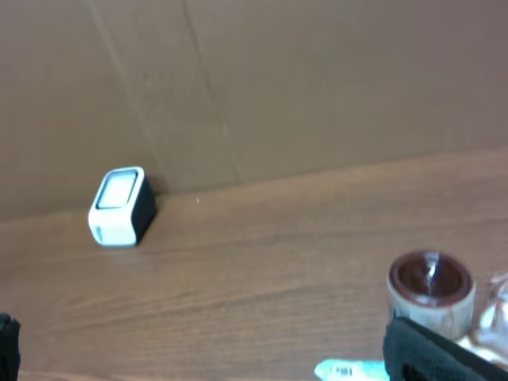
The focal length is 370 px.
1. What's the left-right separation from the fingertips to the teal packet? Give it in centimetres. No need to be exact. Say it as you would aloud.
Right by thirteen centimetres.
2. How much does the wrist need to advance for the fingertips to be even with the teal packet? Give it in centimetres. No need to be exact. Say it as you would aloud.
Fifteen centimetres.
